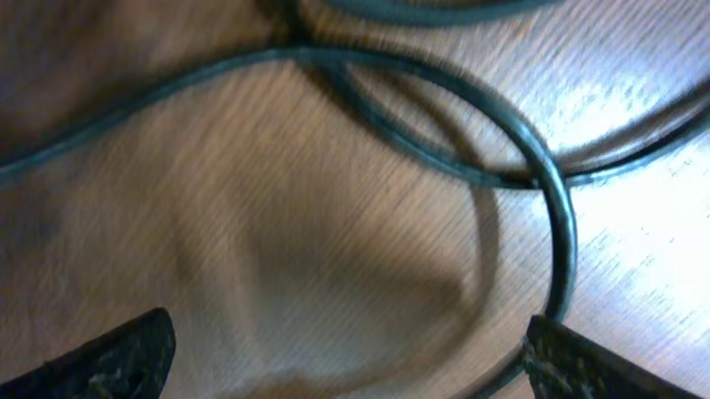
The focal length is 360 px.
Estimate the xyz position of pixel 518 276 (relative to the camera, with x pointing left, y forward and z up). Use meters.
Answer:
(-0.052, 0.111, -0.024)

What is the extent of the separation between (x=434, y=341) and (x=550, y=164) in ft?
0.213

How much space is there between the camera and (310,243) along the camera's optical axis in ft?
0.345

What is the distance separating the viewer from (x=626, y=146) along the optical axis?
103 mm

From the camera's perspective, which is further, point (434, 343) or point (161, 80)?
point (434, 343)

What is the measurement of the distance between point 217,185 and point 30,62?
55mm

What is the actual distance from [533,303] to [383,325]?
0.158ft

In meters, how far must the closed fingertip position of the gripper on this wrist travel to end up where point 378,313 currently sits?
0.019

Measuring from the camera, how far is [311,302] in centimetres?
11.0

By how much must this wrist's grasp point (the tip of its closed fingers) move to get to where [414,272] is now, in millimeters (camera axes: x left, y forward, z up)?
(-19, 15, 13)

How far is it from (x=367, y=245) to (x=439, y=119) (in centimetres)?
4.1

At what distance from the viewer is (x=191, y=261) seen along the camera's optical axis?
0.343 feet

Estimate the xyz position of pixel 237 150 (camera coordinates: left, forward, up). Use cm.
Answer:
(3.1, 9.8, 1.3)

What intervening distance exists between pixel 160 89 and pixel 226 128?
1.9cm

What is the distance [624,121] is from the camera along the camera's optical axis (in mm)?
101

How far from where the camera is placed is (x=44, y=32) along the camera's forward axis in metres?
0.089

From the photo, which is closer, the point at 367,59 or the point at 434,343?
the point at 367,59

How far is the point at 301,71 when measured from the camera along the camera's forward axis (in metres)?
0.094

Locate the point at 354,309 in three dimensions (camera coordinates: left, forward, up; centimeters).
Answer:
(-0.1, 11.1, -3.4)

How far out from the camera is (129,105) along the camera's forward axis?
94 mm

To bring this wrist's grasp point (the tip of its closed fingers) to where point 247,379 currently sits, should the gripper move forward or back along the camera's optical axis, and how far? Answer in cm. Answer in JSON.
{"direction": "forward", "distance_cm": 2.0}

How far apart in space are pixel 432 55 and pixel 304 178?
0.047 meters

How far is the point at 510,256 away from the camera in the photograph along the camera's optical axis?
11.0 cm

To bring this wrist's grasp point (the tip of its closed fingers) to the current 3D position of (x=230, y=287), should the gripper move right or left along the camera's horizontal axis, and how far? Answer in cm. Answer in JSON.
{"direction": "left", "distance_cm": 3.6}
